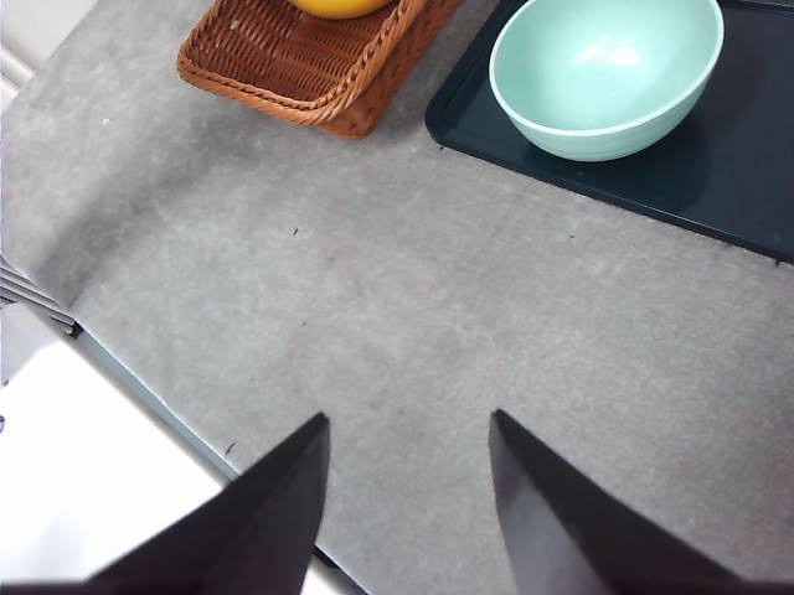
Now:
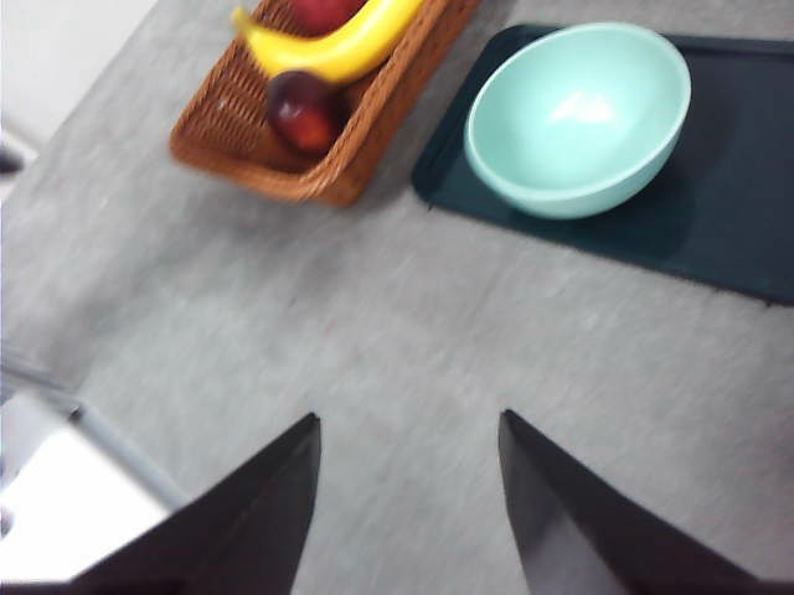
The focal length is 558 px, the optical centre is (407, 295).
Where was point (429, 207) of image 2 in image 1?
[442, 146]
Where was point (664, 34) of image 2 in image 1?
out of view
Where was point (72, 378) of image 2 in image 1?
[66, 293]
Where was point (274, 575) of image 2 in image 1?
on the gripper
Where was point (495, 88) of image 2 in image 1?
[521, 26]
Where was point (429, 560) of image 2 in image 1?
[417, 486]
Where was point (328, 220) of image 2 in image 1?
[337, 151]
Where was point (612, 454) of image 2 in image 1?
[607, 396]
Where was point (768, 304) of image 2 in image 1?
[777, 262]
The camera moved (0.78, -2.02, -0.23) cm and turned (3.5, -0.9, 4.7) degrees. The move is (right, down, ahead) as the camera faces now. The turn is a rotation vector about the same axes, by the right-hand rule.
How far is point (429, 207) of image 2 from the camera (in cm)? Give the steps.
Match in image 1: (442, 146)
Lens distortion: small
Without the rotation = (442, 146) rotated by (-3.5, 0.9, -4.7) degrees = (439, 179)
Parallax in y = 179 − 207 = -28 px
Pixels from centre = 179 − 295 = -116 px
Depth = (focal length × move down − pixels from centre × move ahead) ÷ parallax = (558 × (-2.02) − (-116) × (-0.23)) ÷ (-28) = (-1127.16 − 26.68) ÷ (-28) = -1153.84 ÷ (-28) = 41.2 cm
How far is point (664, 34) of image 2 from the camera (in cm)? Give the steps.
Match in image 1: out of view, so can't triangulate
Depth ≈ 38.4 cm
